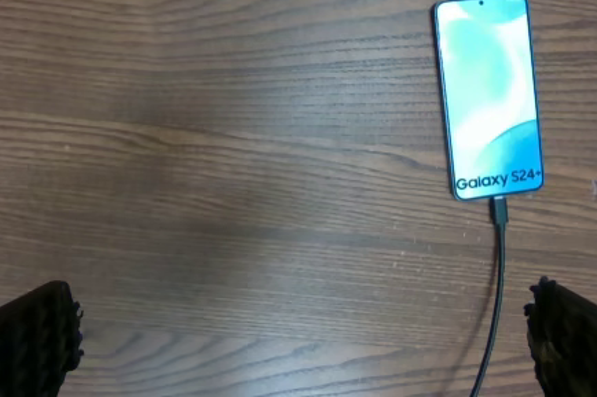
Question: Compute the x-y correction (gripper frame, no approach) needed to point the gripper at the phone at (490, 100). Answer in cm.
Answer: Move the gripper 15.5 centimetres to the right and 4.6 centimetres down.

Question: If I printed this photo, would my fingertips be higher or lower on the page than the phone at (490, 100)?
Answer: The fingertips are lower in the photo.

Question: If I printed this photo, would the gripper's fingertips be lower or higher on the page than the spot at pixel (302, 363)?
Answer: The gripper's fingertips are higher in the photo.

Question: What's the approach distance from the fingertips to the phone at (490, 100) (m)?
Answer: The phone at (490, 100): 0.260 metres.

